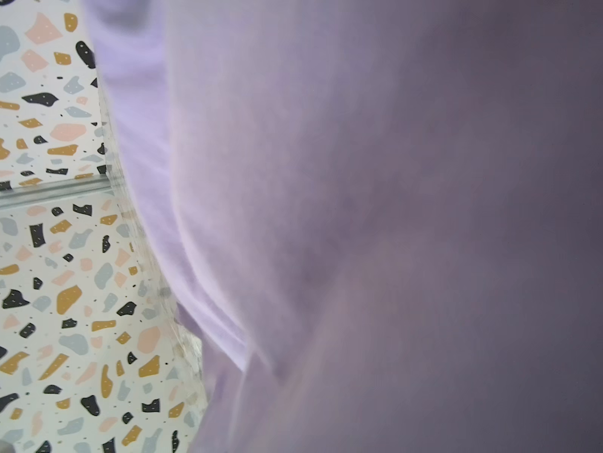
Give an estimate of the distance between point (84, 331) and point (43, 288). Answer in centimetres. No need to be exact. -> 13
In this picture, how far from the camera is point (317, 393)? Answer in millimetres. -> 77
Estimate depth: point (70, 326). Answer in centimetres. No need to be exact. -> 56
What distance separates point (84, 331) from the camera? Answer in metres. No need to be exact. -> 0.57
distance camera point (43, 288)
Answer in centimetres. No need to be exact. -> 55
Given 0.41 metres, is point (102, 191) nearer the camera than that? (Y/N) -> N
